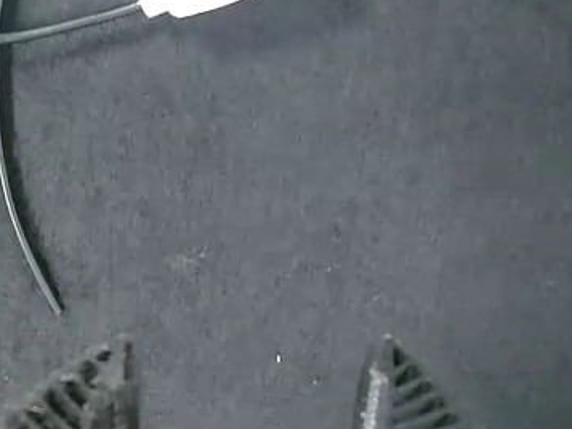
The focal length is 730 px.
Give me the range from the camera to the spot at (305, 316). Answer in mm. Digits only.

251

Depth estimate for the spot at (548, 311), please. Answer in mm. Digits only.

261

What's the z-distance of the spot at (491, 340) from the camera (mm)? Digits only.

261

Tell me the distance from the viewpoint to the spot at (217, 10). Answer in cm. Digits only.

22.7

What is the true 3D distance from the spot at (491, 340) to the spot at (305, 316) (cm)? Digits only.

6.5

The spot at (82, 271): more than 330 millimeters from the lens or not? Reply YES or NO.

NO

